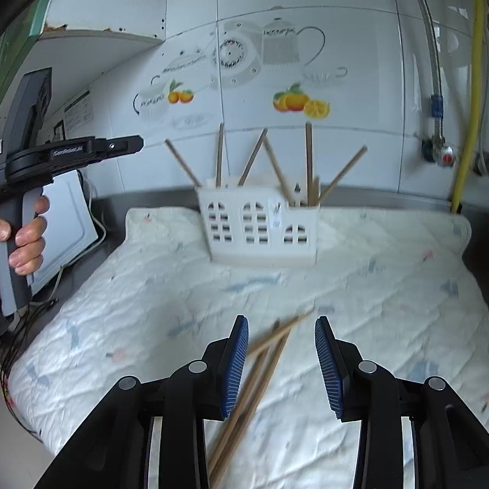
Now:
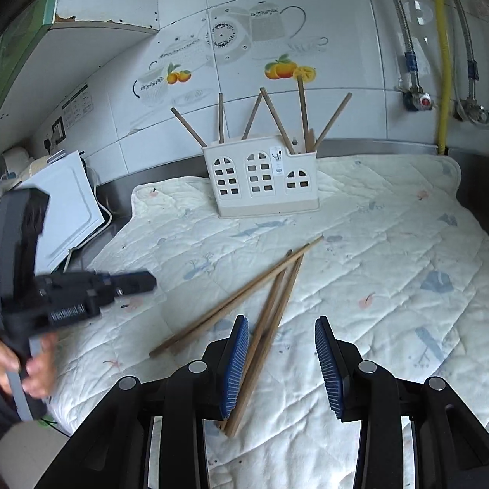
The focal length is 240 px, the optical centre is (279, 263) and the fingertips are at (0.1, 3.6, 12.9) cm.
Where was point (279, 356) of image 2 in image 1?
[252, 442]
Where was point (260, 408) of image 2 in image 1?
[231, 486]
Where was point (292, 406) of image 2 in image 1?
[261, 488]
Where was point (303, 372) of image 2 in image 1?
[273, 460]
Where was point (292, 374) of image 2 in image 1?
[263, 460]
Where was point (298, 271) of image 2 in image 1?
[283, 350]
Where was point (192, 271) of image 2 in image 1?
[177, 328]
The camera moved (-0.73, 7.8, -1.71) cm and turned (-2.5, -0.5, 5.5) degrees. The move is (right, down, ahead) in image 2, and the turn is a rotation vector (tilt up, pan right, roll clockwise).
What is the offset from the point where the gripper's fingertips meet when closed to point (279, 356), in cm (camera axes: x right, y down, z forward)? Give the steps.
In image 1: (252, 442)
Lens distortion: too large to triangulate
Depth by eye ≈ 20.1 cm
Right of the camera ≈ 0.0 cm
Down from the camera ≈ 8.3 cm
From the fingertips = (right, down, depth) - fingertips = (0.0, 8.3, 20.1) - (0.1, 3.6, 12.9) = (-0.1, 4.7, 7.2) cm
Between the fingers? no
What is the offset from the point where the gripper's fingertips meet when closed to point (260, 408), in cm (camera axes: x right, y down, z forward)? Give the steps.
In image 1: (231, 486)
Lens distortion: too large to triangulate
Depth by eye ≈ 16.4 cm
Right of the camera ≈ -1.5 cm
Down from the camera ≈ 11.5 cm
From the fingertips = (right, down, depth) - fingertips = (-1.5, 11.5, 16.4) - (0.1, 3.6, 12.9) = (-1.6, 7.9, 3.5) cm
Between the fingers? no
